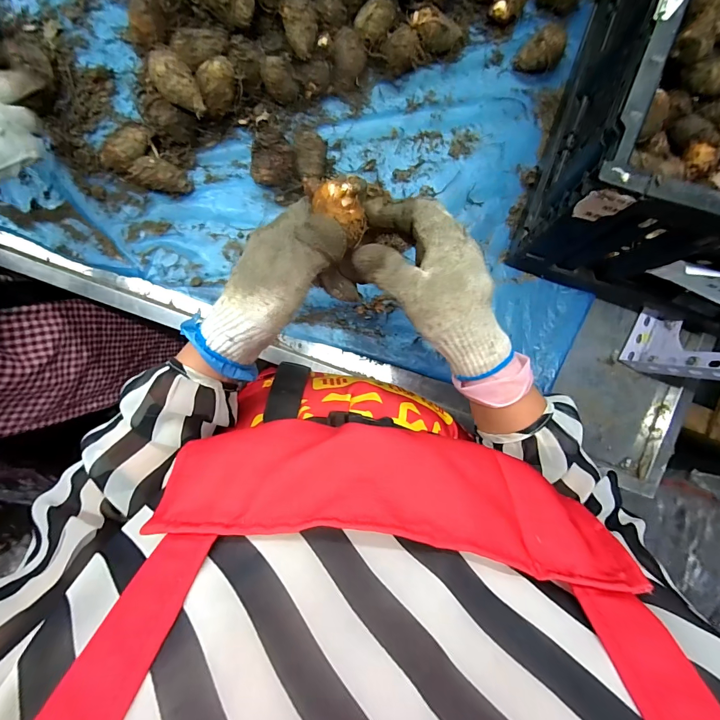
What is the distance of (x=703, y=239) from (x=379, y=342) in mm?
318

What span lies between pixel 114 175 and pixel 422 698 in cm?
56.7

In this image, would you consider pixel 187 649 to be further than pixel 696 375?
No

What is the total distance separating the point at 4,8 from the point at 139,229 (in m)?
0.286

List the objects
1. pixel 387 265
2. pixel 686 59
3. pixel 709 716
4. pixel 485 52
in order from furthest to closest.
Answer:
pixel 485 52 → pixel 686 59 → pixel 387 265 → pixel 709 716

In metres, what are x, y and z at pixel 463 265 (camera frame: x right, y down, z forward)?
(0.076, -0.069, 0.274)

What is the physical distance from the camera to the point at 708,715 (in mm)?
135

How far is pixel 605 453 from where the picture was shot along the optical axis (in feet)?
1.645

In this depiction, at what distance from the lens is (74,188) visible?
17.59 inches

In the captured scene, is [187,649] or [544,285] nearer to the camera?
[187,649]

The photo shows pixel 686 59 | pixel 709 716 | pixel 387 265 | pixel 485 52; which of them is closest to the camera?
pixel 709 716

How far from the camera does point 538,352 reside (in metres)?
0.489

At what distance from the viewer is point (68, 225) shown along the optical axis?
1.477 ft

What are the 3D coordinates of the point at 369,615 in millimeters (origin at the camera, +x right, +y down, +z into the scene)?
(4, 107, 157)

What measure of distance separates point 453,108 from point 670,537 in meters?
0.975

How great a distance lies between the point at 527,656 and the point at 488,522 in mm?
56

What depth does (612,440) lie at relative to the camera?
0.502 meters

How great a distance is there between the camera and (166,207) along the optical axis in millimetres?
454

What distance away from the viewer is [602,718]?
5.39 inches

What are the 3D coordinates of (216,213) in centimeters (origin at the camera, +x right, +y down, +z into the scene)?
(-17.3, -17.8, 45.5)

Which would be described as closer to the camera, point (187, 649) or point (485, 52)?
point (187, 649)

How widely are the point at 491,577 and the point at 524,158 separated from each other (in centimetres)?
48.6

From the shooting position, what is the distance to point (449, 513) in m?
0.192
